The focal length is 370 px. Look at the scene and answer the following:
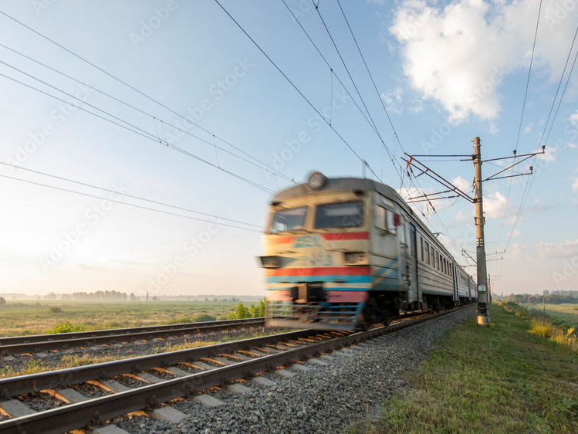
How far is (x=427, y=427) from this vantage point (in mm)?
3945

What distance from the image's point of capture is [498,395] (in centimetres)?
528

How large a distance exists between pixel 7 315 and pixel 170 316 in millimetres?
10877

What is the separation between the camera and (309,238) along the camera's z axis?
861cm

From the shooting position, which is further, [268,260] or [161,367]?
[268,260]

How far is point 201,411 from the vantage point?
12.5 feet

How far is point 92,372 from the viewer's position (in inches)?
177

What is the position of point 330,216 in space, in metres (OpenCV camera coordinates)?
(0.93, 0.00, 8.66)

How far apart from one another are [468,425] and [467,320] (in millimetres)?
16447

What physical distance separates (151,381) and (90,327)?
1028cm

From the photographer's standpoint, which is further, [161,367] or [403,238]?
[403,238]

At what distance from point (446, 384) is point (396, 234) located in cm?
450

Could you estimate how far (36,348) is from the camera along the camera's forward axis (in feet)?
21.6

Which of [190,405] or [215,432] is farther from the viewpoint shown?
[190,405]

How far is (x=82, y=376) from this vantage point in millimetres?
4359

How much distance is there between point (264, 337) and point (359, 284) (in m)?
2.29

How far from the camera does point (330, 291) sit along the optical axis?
26.4 feet

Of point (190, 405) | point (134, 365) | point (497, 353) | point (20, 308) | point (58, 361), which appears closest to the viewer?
point (190, 405)

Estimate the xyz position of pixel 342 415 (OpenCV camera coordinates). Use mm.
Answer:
(595, 2275, 4300)

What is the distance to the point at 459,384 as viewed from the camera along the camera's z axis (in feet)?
18.5

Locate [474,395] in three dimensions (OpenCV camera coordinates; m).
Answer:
(2.46, 2.38, 5.19)

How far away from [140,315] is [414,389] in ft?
86.8

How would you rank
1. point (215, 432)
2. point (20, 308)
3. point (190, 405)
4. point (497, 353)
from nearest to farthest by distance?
point (215, 432) → point (190, 405) → point (497, 353) → point (20, 308)
